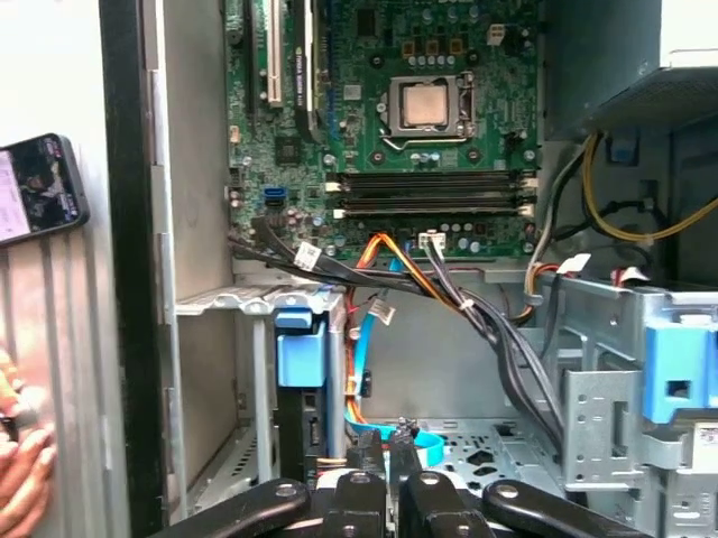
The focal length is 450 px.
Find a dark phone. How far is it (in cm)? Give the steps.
Position in the image: (39, 188)
Edge pixels: (22, 141), (46, 233)
Apparent span = sqrt((46 - 22)^2 + (233 - 141)^2) = 95 px
True span: about 7.9 cm
Distance from the camera = focal length * true span / apparent span = 450 * 7.9 / 95 = 37.4 cm
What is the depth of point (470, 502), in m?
0.099
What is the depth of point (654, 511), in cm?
22.1
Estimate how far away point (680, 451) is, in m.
0.207
